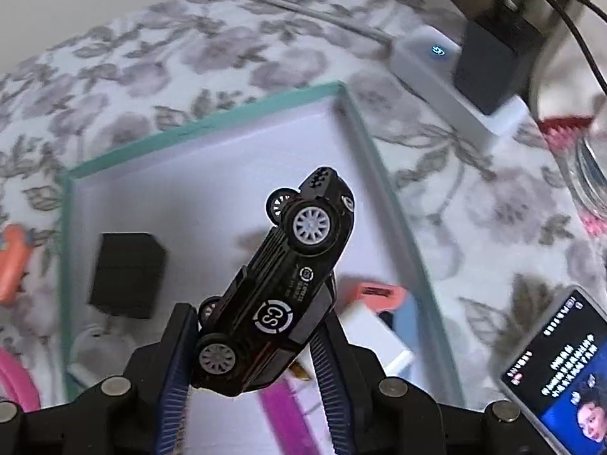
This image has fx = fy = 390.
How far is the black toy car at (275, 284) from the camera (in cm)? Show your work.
Physical size ≈ 2.6 cm
Endpoints: (245, 265), (324, 315)
Apparent size = √((324 − 245)² + (315 − 265)²) = 93 px
Depth = focal length × physical size / apparent size = 390 × 2.6 / 93 = 10.9 cm
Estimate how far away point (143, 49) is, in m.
0.385
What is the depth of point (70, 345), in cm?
23.4
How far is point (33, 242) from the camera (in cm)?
30.7
